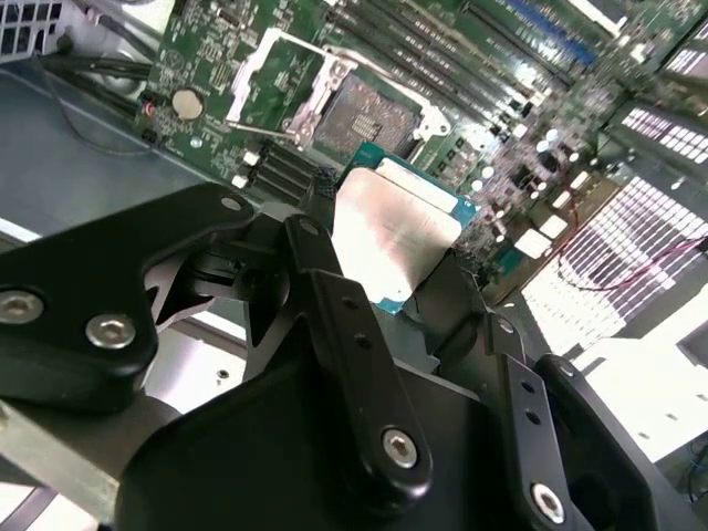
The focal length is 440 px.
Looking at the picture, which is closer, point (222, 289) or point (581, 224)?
point (222, 289)

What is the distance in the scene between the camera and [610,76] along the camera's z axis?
29.0cm

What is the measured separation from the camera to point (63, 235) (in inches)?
2.98

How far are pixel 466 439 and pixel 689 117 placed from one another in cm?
26.3

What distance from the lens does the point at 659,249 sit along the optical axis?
24.2 cm

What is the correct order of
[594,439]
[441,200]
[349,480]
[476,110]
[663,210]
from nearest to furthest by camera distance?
[349,480]
[594,439]
[441,200]
[663,210]
[476,110]

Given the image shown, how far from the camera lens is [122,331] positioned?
2.53 inches

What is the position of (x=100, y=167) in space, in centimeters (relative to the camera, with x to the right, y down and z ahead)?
(-15.3, -5.8, 26.4)

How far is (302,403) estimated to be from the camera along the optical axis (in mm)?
72

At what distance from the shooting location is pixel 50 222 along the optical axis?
200 millimetres

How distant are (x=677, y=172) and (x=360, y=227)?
205 millimetres

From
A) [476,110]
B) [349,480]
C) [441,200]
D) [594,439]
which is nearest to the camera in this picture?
[349,480]

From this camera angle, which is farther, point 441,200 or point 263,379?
point 441,200

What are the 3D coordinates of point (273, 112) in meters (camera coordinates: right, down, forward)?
(-0.055, -0.105, 0.306)

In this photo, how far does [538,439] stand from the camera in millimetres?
77

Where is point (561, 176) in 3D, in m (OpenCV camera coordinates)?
(0.154, -0.064, 0.321)

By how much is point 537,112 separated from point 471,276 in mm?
212

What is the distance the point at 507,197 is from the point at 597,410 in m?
0.263

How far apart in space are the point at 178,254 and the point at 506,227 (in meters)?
0.305

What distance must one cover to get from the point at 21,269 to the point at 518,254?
341mm

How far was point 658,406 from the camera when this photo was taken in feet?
1.606

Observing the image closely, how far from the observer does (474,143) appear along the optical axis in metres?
0.315

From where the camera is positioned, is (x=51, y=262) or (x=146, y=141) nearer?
(x=51, y=262)
